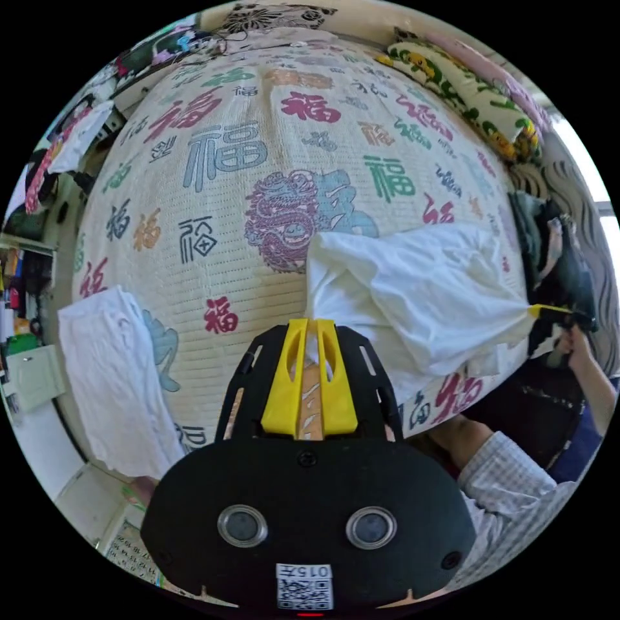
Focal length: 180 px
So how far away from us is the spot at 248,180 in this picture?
191 mm.
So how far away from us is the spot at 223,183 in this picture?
185 mm.
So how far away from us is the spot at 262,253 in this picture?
201 mm.
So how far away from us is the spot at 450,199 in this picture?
238 mm.
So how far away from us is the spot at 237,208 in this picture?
192 mm.
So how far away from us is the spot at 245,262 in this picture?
198 mm.
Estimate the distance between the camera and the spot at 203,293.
191 mm.
